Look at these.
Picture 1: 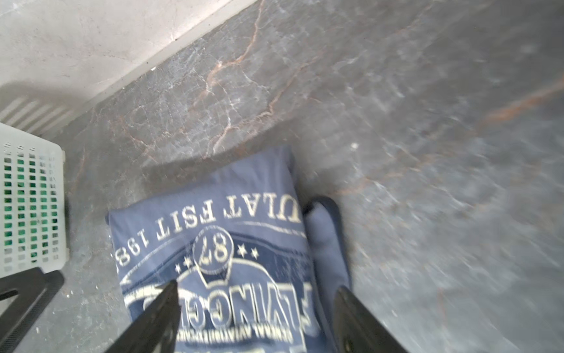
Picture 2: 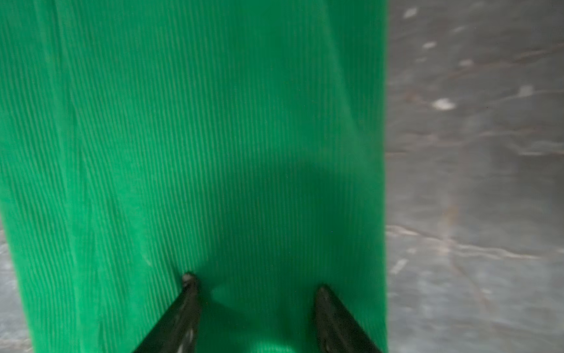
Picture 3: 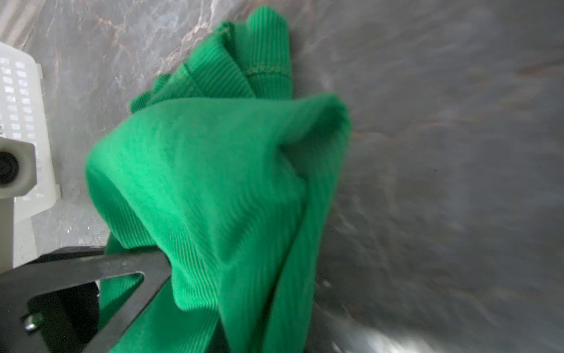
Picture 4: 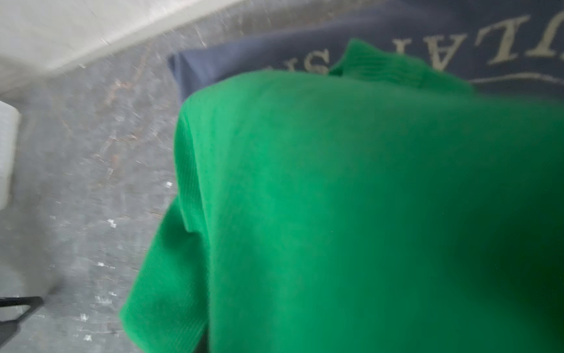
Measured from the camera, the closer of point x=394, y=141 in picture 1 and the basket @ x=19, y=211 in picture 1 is point x=394, y=141 in picture 1.
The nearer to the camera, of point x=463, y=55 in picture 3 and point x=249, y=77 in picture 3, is point x=463, y=55 in picture 3.
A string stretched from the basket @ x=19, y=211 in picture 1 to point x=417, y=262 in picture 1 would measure 460 mm.
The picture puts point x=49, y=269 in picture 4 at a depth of 302 mm.
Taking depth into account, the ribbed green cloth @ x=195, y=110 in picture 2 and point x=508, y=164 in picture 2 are 119 mm apart.
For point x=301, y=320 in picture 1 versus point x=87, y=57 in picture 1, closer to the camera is point x=301, y=320 in picture 1.
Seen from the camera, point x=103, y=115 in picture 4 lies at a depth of 268 mm.
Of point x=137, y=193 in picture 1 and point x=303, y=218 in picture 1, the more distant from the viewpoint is point x=137, y=193 in picture 1.
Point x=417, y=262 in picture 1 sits 163 mm from the camera.
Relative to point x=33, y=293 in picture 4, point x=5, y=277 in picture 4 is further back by 50 mm.
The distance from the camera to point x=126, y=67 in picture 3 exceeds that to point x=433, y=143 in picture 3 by 82 mm.
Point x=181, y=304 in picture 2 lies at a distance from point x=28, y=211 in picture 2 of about 74 mm.
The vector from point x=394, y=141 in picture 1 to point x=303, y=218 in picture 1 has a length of 87 mm.
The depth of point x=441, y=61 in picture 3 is 71 mm.
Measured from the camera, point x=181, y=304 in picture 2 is 77 mm away.
